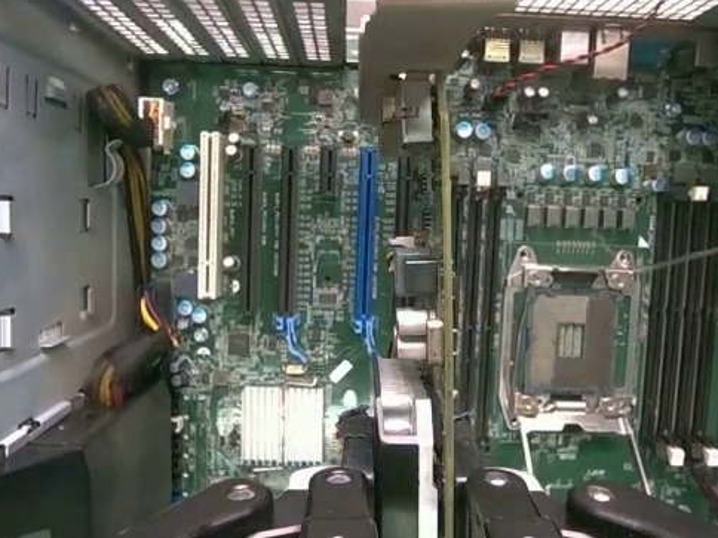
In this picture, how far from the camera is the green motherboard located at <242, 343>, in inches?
12.6 inches
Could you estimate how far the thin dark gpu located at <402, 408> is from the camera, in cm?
13.0 centimetres
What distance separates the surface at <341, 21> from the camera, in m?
0.238 metres
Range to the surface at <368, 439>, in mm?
137 millimetres
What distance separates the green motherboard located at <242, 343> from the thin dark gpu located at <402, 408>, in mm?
203 millimetres
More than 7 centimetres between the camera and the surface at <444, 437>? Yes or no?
Yes
